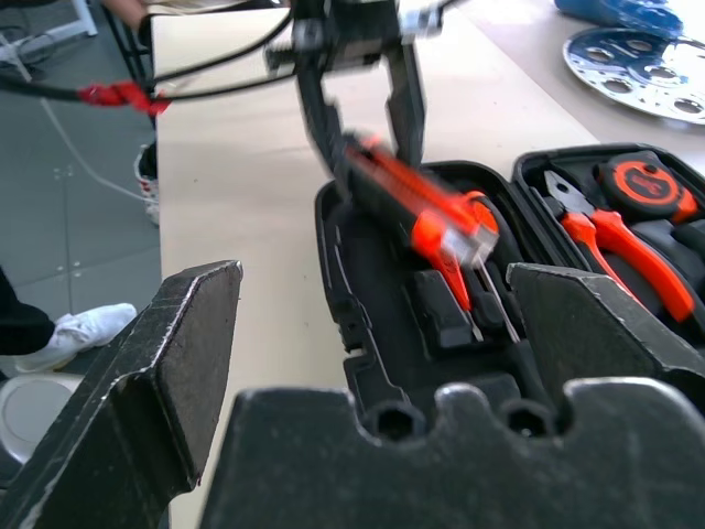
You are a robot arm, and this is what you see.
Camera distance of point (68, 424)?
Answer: 5.5 cm
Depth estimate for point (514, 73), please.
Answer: 44.9 cm
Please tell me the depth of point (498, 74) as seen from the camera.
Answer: 44.6 cm
